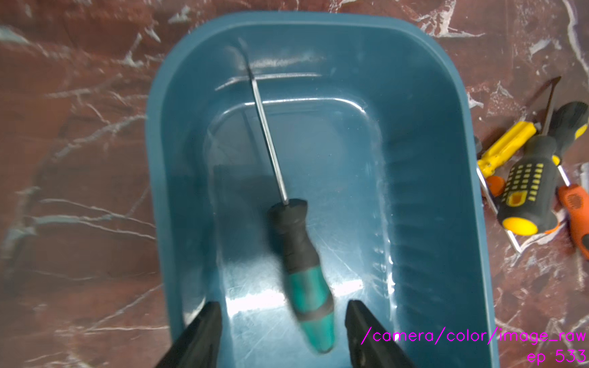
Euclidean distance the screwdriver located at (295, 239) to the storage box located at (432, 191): 9.5 cm.
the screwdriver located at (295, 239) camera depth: 14.2 cm.
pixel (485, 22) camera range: 22.8 cm.
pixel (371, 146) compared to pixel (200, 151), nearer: Pixel (200, 151).
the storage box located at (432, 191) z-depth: 15.4 cm.
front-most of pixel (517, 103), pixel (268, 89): Pixel (268, 89).
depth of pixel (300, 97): 16.5 cm.
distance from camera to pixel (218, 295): 14.5 cm.
